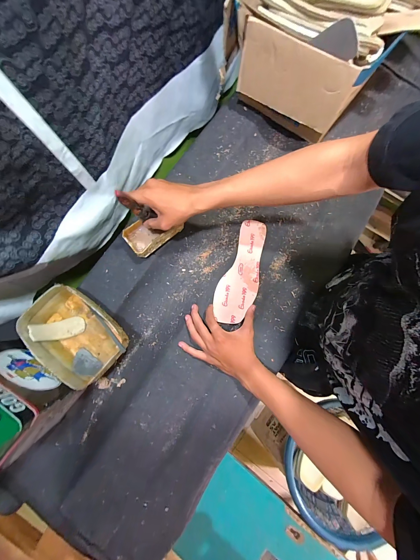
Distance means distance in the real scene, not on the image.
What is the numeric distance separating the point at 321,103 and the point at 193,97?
479 mm

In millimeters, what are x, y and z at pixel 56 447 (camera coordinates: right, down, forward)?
(-316, 345, 449)

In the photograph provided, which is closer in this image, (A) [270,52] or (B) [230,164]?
(A) [270,52]

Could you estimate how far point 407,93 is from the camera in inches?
24.12

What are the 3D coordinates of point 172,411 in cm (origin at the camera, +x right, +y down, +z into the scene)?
(-7.6, 27.2, 44.9)

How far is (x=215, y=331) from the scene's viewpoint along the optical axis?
1.402 feet

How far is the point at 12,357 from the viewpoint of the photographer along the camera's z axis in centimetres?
36.8

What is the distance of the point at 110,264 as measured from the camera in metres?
0.494

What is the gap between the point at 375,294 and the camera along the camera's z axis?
0.890ft

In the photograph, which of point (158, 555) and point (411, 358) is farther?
point (158, 555)

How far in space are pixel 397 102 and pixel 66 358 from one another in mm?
1047

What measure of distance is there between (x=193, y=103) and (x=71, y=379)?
901 mm

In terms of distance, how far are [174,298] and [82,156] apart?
0.385 meters

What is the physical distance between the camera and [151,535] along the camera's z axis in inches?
16.16

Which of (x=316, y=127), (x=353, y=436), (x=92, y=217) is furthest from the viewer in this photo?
(x=92, y=217)

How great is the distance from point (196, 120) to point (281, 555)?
147.8cm

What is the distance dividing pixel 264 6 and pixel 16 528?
1151 mm

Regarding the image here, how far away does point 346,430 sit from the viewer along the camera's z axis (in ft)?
1.016

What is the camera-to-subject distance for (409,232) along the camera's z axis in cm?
23.9

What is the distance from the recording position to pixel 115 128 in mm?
568

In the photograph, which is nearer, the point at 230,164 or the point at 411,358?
the point at 411,358

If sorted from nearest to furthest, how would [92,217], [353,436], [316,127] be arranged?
[353,436]
[316,127]
[92,217]

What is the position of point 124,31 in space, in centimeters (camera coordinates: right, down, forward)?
(-18.1, -52.3, 46.0)
